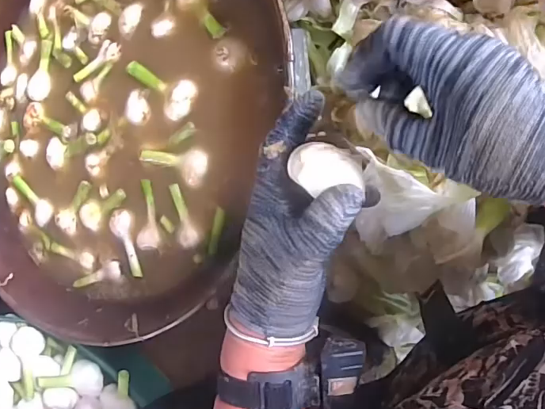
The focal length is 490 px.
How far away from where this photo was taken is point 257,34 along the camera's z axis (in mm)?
597

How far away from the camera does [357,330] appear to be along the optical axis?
665 millimetres

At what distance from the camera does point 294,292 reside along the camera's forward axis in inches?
11.33

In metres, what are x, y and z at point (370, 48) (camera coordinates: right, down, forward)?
(0.049, -0.082, 0.243)

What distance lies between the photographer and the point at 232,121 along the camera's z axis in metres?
0.611

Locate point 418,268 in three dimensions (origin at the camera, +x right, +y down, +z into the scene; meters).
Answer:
(0.162, 0.072, 0.523)

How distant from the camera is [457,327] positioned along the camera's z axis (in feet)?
1.127

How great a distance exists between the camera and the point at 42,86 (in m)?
0.691

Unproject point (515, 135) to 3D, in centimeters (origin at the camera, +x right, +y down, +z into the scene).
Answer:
(11.5, -3.5, 21.2)

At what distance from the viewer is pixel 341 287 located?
632 millimetres

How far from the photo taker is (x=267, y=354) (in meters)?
0.311

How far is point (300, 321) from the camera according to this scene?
0.305 metres
